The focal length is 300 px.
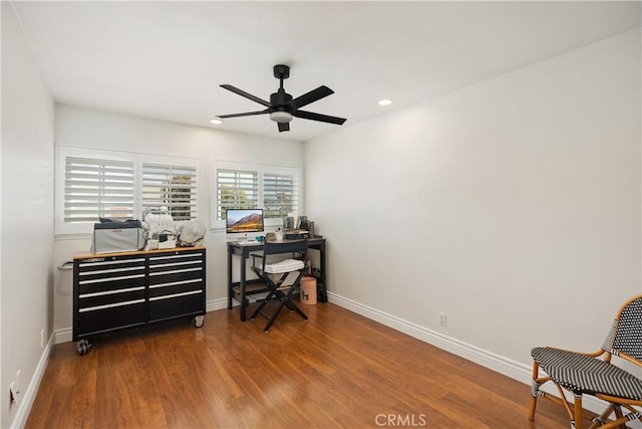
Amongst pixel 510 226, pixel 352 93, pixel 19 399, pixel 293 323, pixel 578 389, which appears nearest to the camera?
pixel 578 389

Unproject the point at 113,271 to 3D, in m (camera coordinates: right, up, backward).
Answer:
(-1.97, -0.54, -2.83)

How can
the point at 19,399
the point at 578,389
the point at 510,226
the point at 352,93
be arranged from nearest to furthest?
the point at 578,389, the point at 19,399, the point at 510,226, the point at 352,93

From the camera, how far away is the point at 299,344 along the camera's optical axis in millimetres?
2912

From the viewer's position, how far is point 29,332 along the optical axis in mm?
2049

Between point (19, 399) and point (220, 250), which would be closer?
point (19, 399)

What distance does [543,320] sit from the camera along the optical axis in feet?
7.15

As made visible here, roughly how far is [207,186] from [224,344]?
1.95 meters

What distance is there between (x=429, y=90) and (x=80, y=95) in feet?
10.6

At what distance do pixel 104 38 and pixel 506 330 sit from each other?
3.52 metres

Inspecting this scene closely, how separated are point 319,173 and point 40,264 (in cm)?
319

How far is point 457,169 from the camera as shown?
2.70 m

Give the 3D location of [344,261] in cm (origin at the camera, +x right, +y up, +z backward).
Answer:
(32, -63, -401)

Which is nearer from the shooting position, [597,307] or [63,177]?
[597,307]

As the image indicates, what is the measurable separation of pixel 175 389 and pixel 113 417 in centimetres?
38

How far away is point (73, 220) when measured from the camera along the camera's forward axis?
3.06 meters

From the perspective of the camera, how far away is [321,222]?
174 inches

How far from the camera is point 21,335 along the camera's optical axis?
6.07 ft

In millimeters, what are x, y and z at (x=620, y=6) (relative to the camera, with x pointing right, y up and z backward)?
(1605, 1113, -1601)

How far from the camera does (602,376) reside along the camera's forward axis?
5.28 ft

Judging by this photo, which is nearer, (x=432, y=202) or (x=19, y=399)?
(x=19, y=399)

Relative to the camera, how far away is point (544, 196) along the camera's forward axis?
217 cm

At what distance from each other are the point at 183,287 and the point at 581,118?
3.73 meters
